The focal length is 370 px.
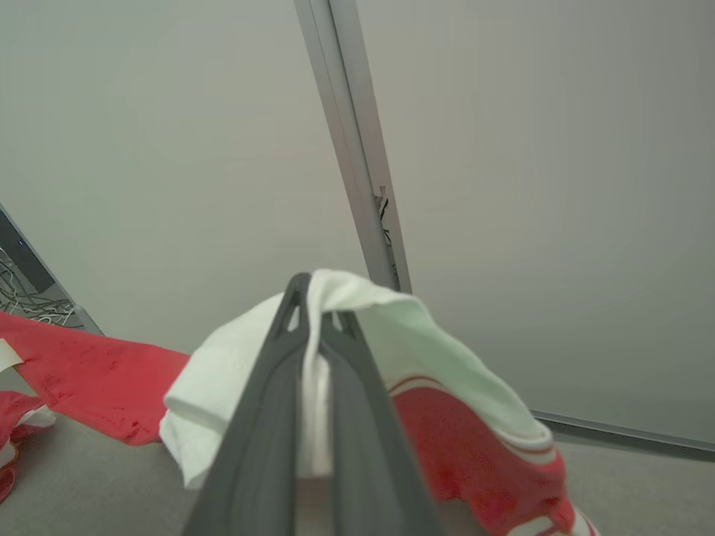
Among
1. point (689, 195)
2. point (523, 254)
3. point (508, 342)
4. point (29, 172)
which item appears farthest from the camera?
point (29, 172)

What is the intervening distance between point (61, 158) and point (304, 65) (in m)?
0.604

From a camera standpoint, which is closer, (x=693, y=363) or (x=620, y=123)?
(x=620, y=123)

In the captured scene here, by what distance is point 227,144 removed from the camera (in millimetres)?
558

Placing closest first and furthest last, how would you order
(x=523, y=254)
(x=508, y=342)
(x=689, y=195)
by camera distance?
1. (x=689, y=195)
2. (x=523, y=254)
3. (x=508, y=342)

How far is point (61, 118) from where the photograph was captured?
63.5cm

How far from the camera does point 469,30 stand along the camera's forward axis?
15.38 inches

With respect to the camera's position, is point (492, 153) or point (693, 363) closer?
point (492, 153)

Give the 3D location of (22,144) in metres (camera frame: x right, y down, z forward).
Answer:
(-0.735, -0.272, 0.711)

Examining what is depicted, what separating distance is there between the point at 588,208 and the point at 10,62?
0.987 metres

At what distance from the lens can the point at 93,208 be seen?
2.488 feet

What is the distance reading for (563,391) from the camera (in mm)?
645

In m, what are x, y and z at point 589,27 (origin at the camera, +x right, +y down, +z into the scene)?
(0.224, -0.233, 0.362)

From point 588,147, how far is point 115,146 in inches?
29.23

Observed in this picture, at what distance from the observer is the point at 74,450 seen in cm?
41.4

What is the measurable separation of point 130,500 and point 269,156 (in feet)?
1.533

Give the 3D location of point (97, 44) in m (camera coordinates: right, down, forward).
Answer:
(-0.411, -0.356, 0.523)

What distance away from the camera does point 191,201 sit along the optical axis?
0.653m

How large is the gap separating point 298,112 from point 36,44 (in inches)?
19.99

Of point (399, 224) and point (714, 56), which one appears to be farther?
point (399, 224)

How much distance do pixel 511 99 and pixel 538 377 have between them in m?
0.456

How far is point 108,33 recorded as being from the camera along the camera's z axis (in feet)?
1.667

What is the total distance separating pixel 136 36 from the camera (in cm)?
49.7
